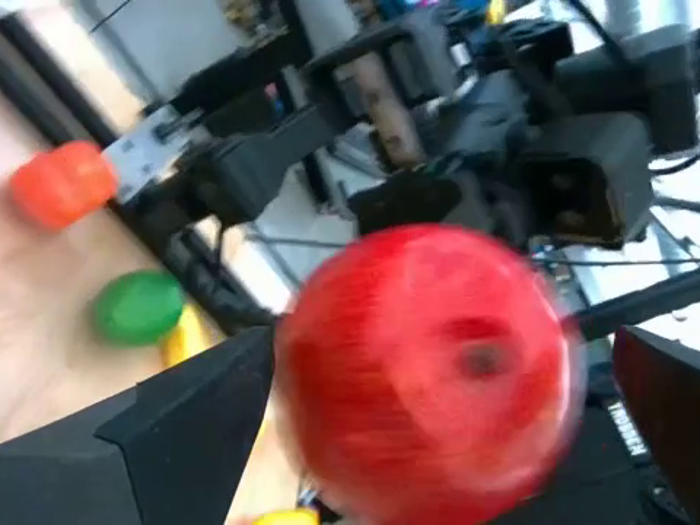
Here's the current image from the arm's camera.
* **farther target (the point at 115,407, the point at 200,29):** the point at 200,29
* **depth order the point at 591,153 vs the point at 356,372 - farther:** the point at 591,153
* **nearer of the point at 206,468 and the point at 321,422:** the point at 206,468
